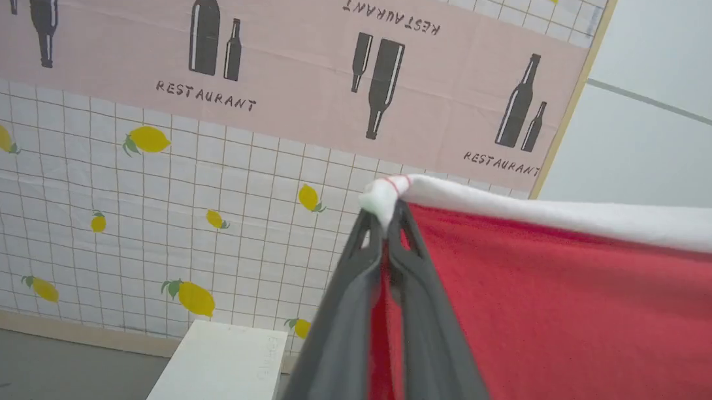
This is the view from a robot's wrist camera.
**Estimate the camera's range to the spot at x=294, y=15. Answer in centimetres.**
Maybe 50.4 cm.

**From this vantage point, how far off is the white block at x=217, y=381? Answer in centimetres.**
Roughly 60.3 cm from the viewpoint.

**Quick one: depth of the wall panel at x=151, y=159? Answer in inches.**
The depth is 22.9 in.

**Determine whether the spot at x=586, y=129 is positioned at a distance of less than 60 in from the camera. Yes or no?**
Yes

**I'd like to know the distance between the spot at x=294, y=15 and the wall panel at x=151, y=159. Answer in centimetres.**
About 35.4 cm, straight-line.

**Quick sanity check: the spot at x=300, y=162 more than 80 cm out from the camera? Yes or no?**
No

